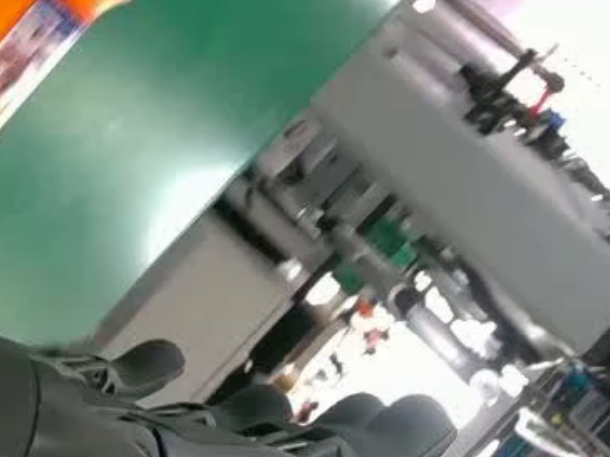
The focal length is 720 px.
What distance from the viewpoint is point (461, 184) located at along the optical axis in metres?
1.443

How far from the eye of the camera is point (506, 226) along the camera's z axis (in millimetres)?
1440

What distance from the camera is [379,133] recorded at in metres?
1.444

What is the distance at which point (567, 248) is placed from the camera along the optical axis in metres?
1.436

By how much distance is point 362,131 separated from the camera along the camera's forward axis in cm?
144.4
